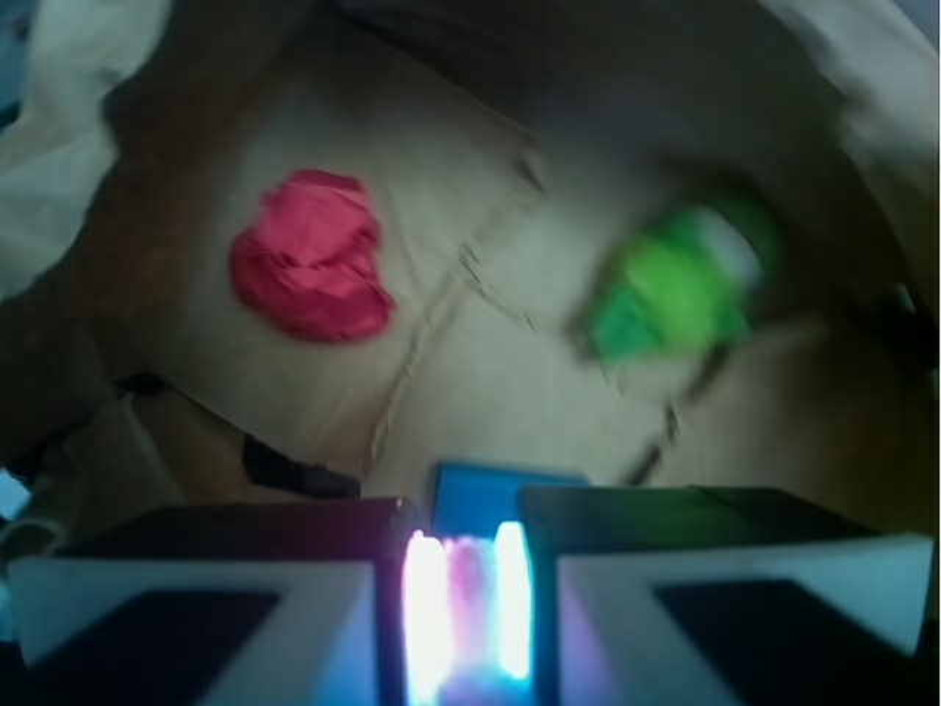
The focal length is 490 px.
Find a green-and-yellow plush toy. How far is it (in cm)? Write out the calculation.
Position in the image: (669, 287)
Opposite edges: (576, 316), (779, 248)
Size in pixels = √((779 − 576)² + (316 − 248)²) = 214 px
Real size ≈ 7.2 cm
Depth = focal length × real size / size in pixels = 490 × 7.2 / 214 = 16.5 cm
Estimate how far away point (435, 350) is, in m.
0.19
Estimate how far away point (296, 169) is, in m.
0.18
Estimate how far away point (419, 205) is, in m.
0.18
